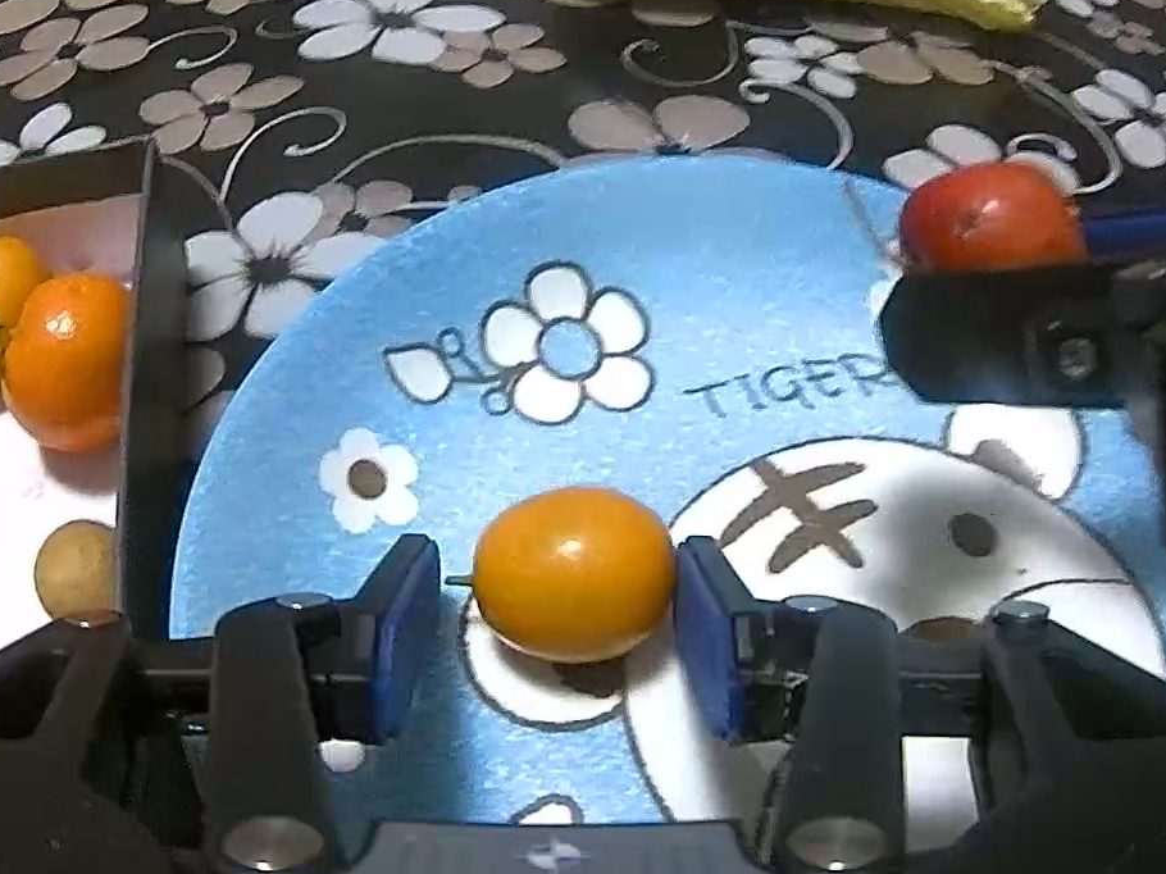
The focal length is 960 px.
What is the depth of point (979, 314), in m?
0.115
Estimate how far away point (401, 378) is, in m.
0.201
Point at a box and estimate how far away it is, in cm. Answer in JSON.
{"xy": [139, 301], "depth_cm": 18.1}
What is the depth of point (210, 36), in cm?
34.0
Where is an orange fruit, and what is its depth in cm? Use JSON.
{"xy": [574, 573], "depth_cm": 14.3}
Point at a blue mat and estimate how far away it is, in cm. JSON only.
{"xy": [305, 455], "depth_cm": 18.1}
